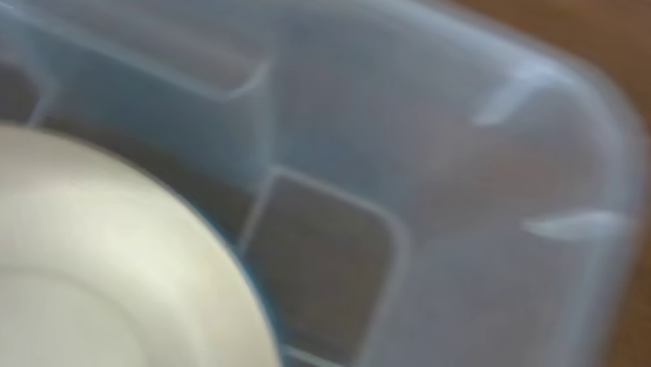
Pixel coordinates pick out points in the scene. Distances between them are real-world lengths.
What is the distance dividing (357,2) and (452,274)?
141 millimetres

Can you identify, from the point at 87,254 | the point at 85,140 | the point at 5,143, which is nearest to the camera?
the point at 5,143

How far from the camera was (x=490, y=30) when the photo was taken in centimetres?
28.3

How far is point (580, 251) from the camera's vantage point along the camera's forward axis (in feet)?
0.86

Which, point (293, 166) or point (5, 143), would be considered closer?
point (5, 143)

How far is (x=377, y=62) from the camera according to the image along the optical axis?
0.881 ft

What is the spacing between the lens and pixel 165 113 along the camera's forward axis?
0.25 meters

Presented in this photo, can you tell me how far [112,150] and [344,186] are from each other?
0.11 meters

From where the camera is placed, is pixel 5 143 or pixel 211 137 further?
pixel 211 137

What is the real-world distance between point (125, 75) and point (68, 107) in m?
0.03

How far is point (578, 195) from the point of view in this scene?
10.58 inches

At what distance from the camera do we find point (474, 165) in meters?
0.27

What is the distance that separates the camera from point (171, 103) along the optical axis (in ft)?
0.82

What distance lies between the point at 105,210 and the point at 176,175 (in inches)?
2.21

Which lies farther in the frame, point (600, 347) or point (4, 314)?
point (600, 347)

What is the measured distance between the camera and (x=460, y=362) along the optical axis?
0.24m

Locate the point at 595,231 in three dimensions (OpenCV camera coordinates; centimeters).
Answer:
(13.4, 2.4, 26.6)

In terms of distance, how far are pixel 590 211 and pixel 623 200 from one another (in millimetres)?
20

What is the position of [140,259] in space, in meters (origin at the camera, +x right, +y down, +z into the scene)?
(-0.068, 0.028, 0.198)

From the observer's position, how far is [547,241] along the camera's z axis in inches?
10.28

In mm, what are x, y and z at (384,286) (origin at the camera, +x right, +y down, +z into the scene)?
(27, 48, 246)

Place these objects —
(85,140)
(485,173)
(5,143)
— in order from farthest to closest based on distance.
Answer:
(485,173)
(85,140)
(5,143)

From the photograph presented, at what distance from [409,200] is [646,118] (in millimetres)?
138
